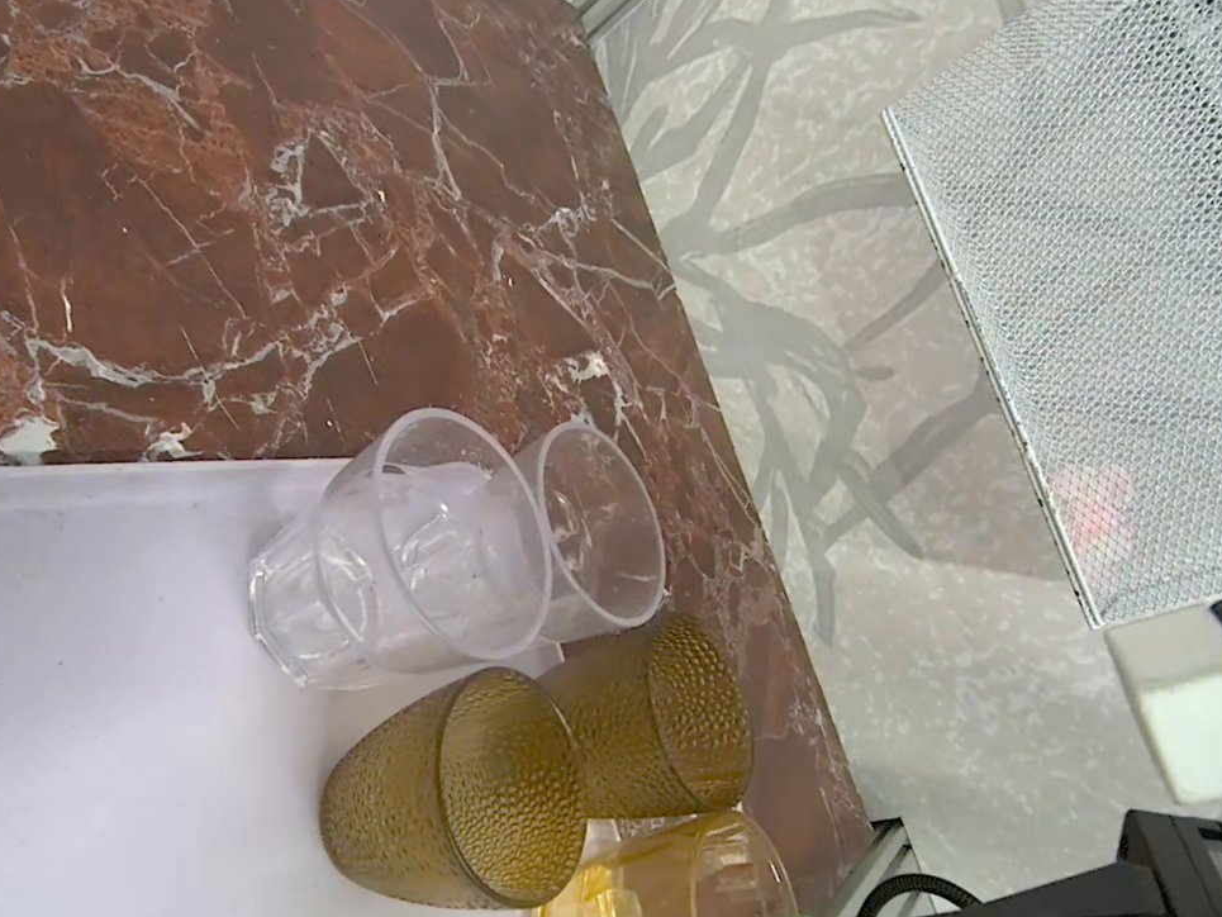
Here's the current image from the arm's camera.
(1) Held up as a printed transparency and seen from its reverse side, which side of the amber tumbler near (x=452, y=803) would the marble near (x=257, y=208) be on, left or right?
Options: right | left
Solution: right
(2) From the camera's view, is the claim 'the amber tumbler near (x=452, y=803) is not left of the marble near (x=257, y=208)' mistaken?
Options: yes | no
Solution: no
